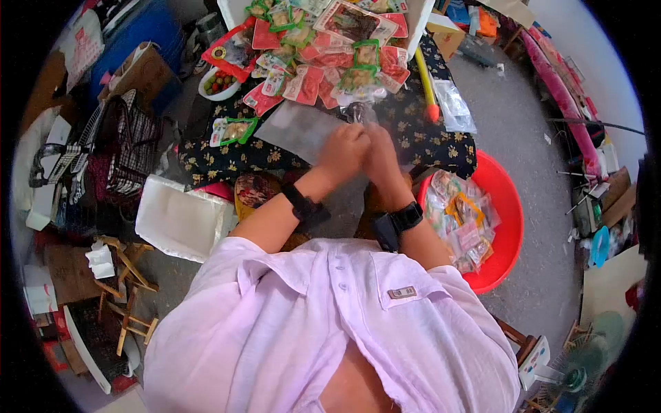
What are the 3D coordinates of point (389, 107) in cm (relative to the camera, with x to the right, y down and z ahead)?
(14.7, -25.6, 48.5)

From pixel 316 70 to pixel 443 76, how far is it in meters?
0.406

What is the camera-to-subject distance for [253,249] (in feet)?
0.899

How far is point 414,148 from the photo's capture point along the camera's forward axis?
0.462 meters

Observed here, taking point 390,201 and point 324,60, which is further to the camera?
point 324,60

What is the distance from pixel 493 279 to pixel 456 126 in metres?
0.783

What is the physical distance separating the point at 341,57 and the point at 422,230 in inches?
19.24

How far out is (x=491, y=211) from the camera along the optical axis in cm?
89.7

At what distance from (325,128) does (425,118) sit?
265 millimetres

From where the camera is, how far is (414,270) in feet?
0.867

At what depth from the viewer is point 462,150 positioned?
0.463 meters

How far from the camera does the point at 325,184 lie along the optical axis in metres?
0.344

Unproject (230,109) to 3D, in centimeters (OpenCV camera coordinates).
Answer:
(-27.5, -26.2, 47.8)

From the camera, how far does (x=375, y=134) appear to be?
333 millimetres

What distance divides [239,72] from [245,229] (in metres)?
0.414

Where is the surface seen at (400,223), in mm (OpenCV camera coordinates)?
(114, 27, 336)

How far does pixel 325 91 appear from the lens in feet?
1.577

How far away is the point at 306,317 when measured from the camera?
18.2cm

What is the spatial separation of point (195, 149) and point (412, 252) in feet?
1.887
